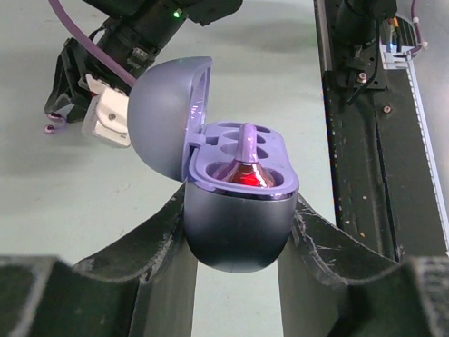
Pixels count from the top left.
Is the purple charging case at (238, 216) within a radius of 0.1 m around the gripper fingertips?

Yes.

